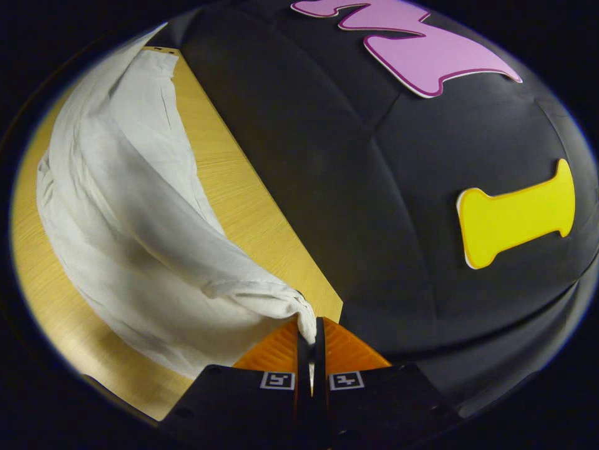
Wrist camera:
> Please tell me the depth of the point at (301, 257) as seen from the camera.
about 416 mm
> I need to know which is nearer the camera, the point at (425, 293) or the point at (299, 149).
the point at (299, 149)
> Of the point at (409, 344) and the point at (296, 82), which one is farther from the camera?
the point at (409, 344)
